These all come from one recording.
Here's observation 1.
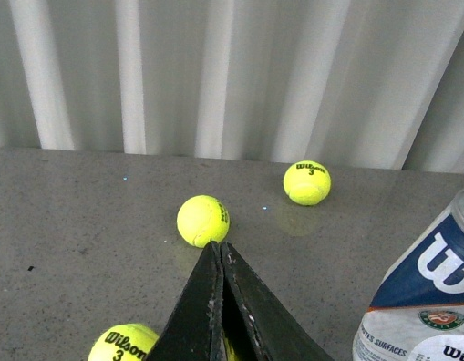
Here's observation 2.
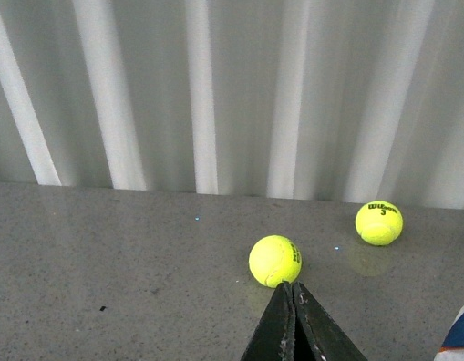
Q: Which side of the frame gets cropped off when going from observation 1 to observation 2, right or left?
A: right
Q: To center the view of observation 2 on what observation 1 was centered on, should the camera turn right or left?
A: right
